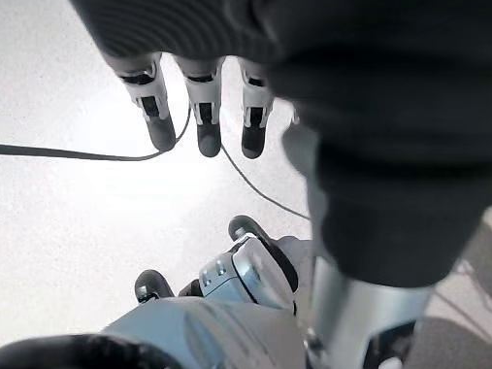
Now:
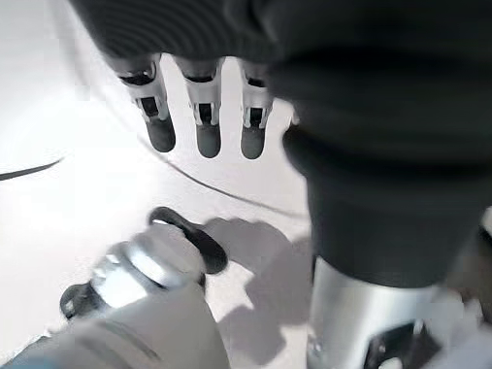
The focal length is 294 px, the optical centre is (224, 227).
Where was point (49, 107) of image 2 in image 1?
[178, 107]
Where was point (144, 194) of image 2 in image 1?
[240, 204]
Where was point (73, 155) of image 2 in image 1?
[187, 155]
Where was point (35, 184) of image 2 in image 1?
[148, 173]
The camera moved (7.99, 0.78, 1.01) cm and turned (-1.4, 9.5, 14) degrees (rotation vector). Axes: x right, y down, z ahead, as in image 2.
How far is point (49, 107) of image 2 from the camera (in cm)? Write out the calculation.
Match in image 1: (178, 107)
Lens distortion: too large to triangulate
Depth ≈ 57.4 cm
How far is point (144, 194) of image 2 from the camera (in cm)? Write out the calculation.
Match in image 1: (240, 204)
Lens distortion: small
With the camera's turn undone = (240, 204) rotated by (1.4, -9.5, -14) degrees = (185, 199)
Parallax in x = 185 − 144 = 41 px
Pixels from centre = 185 − 224 = -39 px
Depth = (focal length × move right − pixels from centre × move ahead) / parallax = (294 × 7.99 − (-39) × 1.01) / 41 = (2349.06 − (-39.39)) / 41 = 2388.45 / 41 = 58.3 cm
